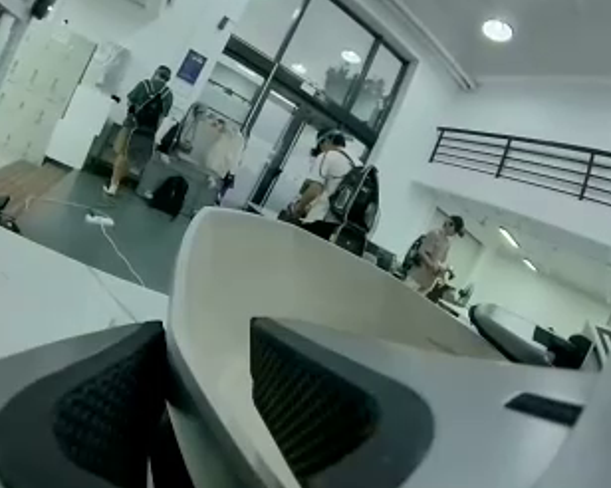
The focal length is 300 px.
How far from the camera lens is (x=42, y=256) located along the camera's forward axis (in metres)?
0.324

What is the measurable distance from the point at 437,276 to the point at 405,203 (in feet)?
9.511

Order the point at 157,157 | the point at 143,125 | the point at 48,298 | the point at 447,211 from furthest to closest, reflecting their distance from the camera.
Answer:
1. the point at 447,211
2. the point at 157,157
3. the point at 143,125
4. the point at 48,298

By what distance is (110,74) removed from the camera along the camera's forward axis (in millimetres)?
2714

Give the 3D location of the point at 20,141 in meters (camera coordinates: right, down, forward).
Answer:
(-3.107, -1.041, 2.197)

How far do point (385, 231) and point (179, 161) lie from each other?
423.4 cm

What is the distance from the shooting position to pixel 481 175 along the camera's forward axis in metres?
5.340

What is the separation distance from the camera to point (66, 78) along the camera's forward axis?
7.301ft

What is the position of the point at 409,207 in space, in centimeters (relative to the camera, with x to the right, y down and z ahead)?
(212.9, -69.3, 632.2)

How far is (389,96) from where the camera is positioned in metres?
5.569

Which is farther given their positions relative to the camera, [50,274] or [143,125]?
[143,125]

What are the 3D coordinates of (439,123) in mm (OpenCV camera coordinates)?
(2872, -2320, 6031)

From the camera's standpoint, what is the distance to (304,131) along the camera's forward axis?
486.3 centimetres

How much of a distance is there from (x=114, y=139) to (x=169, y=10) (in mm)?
1882

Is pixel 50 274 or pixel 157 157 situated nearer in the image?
pixel 50 274

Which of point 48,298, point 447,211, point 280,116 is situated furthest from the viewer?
point 447,211

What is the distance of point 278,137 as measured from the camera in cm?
469.6

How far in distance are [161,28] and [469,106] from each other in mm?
5882

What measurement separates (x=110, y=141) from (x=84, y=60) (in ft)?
3.407

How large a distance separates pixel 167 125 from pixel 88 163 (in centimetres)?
116.2

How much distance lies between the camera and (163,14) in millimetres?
2775

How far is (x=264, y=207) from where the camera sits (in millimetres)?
4984

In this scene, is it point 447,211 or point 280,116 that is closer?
point 280,116
